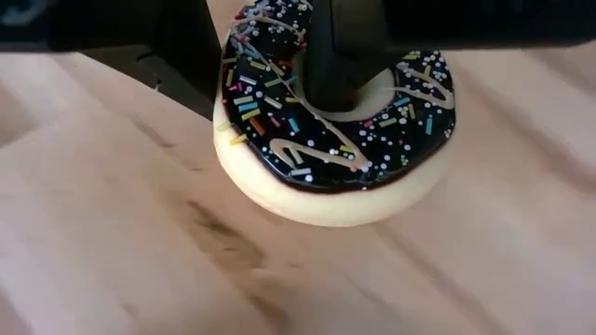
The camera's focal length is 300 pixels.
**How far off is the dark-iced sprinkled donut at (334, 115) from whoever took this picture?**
I'd estimate 0.08 m.

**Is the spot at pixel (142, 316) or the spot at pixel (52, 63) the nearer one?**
The spot at pixel (142, 316), it seems.

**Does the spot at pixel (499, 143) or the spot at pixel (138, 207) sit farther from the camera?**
The spot at pixel (499, 143) sits farther back.

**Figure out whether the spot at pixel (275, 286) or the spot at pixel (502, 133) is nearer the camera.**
The spot at pixel (275, 286) is nearer the lens.

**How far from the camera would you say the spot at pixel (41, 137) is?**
Approximately 0.09 m.

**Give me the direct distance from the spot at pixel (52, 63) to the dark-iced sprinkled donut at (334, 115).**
The distance is about 0.10 m.

